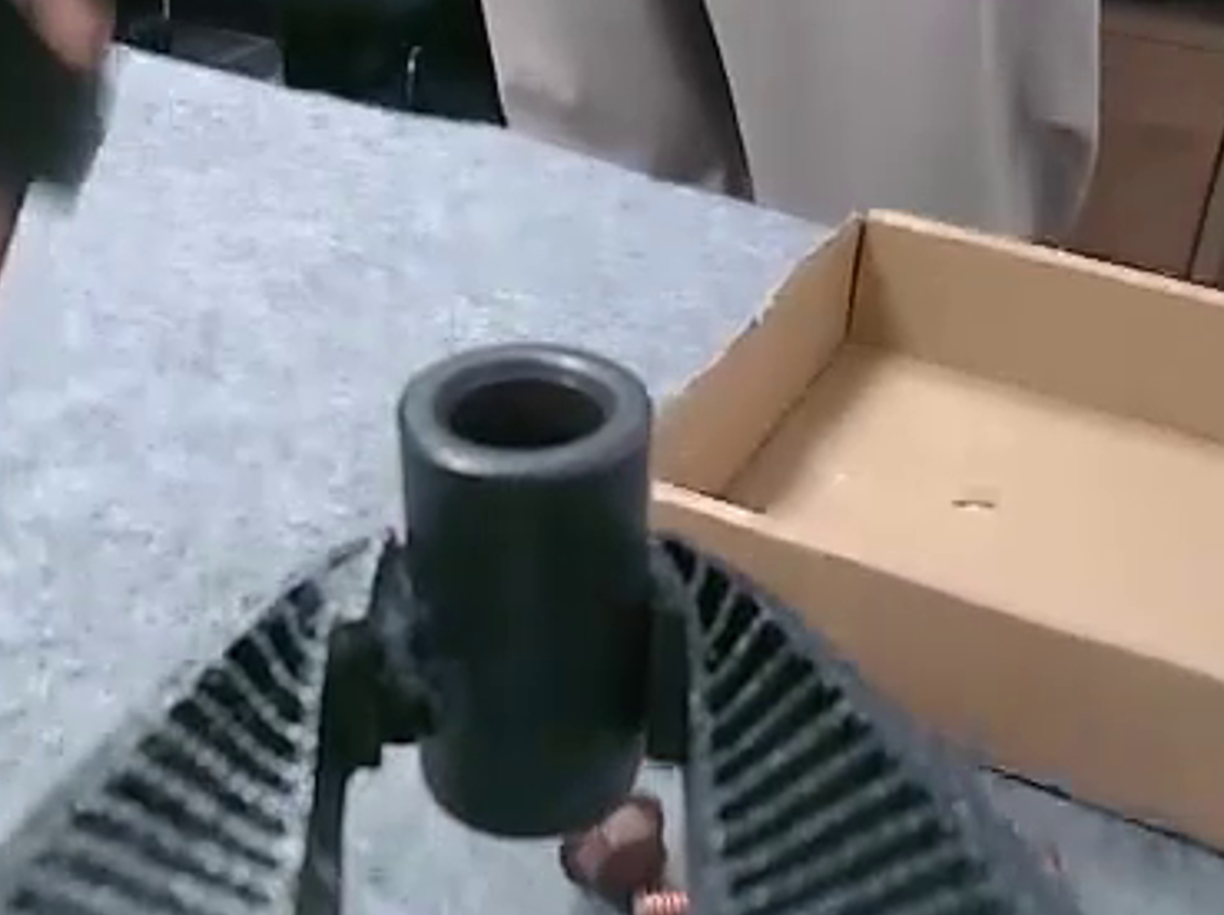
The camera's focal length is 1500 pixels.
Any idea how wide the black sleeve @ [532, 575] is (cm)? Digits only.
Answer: 2.3
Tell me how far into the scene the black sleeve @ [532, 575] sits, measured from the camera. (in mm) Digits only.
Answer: 114
